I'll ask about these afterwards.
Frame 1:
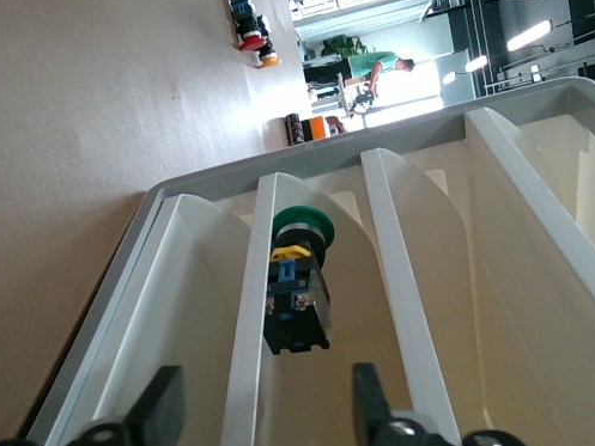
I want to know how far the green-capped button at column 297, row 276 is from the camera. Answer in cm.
I'd say 23.4 centimetres.

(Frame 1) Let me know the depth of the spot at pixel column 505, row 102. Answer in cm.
Looks like 28.3 centimetres.

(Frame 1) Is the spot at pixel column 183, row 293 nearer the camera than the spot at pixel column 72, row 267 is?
no

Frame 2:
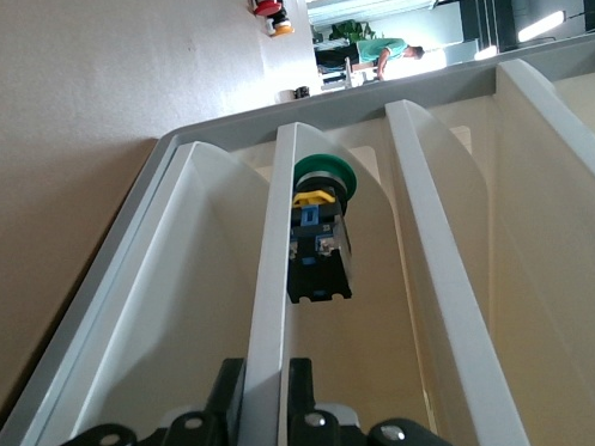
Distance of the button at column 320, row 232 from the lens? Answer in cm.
Somewhere near 21.2 centimetres.

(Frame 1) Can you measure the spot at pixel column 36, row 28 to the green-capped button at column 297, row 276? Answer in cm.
Just about 18.5 centimetres.

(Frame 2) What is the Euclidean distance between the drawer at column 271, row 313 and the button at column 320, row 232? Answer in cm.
It's about 5.7 centimetres.

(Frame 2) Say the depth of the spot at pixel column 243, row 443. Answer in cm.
13.1 centimetres or so.

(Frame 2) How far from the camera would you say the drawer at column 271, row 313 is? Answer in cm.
Its depth is about 16.6 centimetres.

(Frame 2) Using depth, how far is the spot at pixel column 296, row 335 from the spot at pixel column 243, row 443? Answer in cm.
6.7 centimetres or so.

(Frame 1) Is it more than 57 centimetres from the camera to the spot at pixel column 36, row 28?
no

